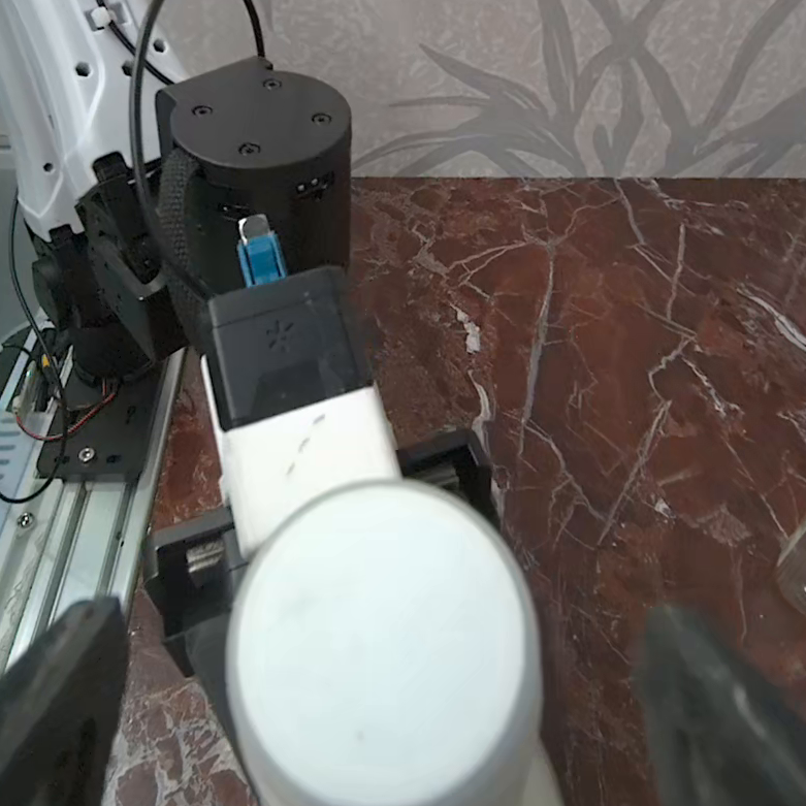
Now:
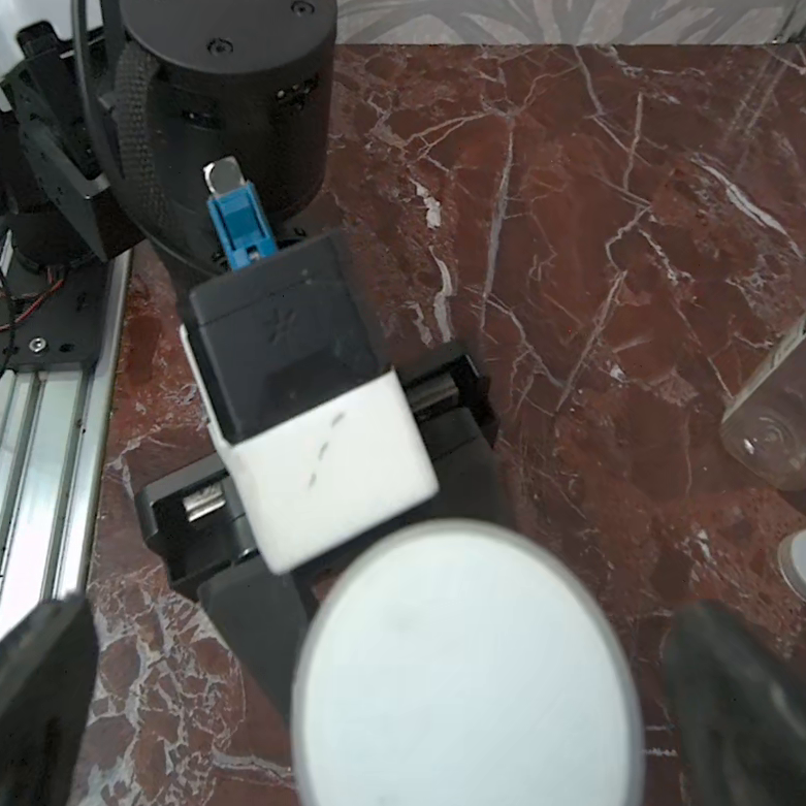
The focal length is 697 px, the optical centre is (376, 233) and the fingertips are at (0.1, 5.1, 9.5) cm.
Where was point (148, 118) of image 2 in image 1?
[186, 208]
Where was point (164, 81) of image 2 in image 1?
[202, 177]
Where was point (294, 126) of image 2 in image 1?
[314, 219]
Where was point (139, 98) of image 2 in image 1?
[180, 191]
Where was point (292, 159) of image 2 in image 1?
[312, 249]
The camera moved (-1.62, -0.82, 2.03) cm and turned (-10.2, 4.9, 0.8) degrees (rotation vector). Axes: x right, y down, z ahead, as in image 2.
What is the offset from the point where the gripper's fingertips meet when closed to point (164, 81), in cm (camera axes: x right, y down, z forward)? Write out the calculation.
Same point in image 1: (202, 177)
Lens distortion: small
Corrected for the turn = (202, 177) rotated by (10.2, -4.9, -0.8) degrees = (129, 49)
Parallax in x = 129 − 164 = -35 px
Pixels from centre = 129 − 376 = -247 px
Depth = (focal length × move right − pixels from centre × move ahead) ÷ parallax = (697 × (-1.62) − (-247) × 2.03) ÷ (-35) = (-1129.14 − (-501.41)) ÷ (-35) = -627.73 ÷ (-35) = 17.9 cm
Right of the camera ≈ -5.5 cm
Down from the camera ≈ -3.7 cm
Offset = (right, down, depth) − fingertips = (-5.5, -3.7, 17.9) − (0.1, 5.1, 9.5) = (-5.6, -8.8, 8.4) cm
Between the fingers? no
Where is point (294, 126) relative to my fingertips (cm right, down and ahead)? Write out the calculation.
Same point in image 1: (314, 219)
Lens distortion: small
Corrected for the turn = (314, 219) rotated by (10.2, -4.9, -0.8) degrees = (250, 93)
Parallax in x = 250 − 294 = -44 px
Pixels from centre = 250 − 376 = -126 px
Depth = (focal length × move right − pixels from centre × move ahead) ÷ parallax = (697 × (-1.62) − (-126) × 2.03) ÷ (-44) = (-1129.14 − (-255.78)) ÷ (-44) = -873.36 ÷ (-44) = 19.8 cm
Right of the camera ≈ -2.3 cm
Down from the camera ≈ -2.8 cm
Offset = (right, down, depth) − fingertips = (-2.3, -2.8, 19.8) − (0.1, 5.1, 9.5) = (-2.4, -7.9, 10.3) cm
Between the fingers? no
